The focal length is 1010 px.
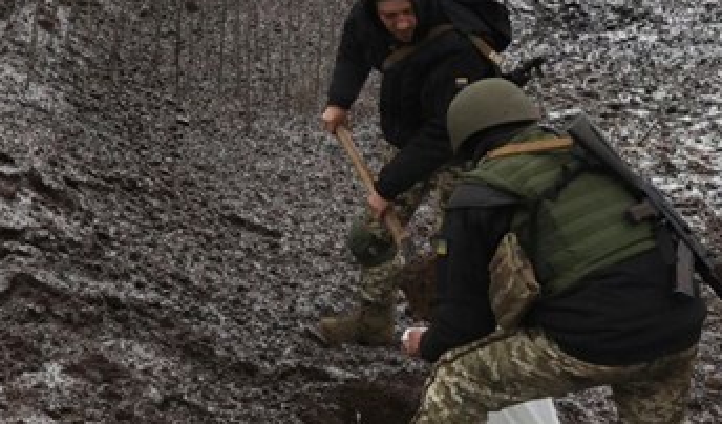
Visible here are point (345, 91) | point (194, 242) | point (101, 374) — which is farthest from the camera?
point (194, 242)

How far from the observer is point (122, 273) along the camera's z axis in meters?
4.73

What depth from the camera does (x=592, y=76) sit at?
9.80 meters

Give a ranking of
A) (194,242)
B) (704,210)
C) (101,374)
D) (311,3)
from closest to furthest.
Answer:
1. (101,374)
2. (194,242)
3. (704,210)
4. (311,3)

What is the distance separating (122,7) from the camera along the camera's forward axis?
9.93m

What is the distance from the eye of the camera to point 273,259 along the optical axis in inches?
222

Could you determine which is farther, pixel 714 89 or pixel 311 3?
pixel 311 3

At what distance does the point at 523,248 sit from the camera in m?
2.81

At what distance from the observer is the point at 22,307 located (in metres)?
3.95

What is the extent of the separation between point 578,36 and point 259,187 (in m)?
5.88

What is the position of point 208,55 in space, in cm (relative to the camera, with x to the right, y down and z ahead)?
(-142, -146, 933)

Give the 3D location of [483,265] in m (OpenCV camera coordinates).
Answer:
(0.33, 0.15, 2.87)

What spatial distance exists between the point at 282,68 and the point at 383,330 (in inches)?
199

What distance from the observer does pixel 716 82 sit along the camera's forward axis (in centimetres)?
947

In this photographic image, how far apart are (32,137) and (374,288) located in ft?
8.51

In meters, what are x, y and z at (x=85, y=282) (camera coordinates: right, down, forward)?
(-1.25, 0.32, 4.43)

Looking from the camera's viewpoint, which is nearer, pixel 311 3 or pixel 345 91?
pixel 345 91

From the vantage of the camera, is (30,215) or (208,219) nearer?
(30,215)

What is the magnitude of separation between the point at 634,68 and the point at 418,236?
476 centimetres

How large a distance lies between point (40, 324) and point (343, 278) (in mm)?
1983

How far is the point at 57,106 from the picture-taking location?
21.8ft

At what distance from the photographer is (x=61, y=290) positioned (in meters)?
4.23

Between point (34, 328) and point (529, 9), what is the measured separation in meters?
9.91
